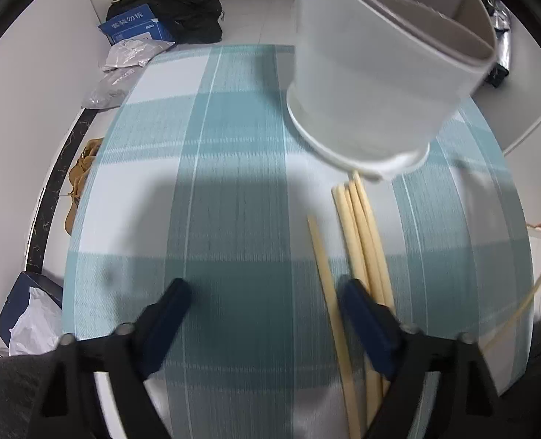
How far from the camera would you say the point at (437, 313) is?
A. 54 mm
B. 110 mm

B. 110 mm

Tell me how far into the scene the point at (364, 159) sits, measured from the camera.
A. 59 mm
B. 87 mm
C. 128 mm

C. 128 mm

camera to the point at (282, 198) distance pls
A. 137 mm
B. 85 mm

A. 137 mm

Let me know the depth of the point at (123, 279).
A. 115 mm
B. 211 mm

A. 115 mm

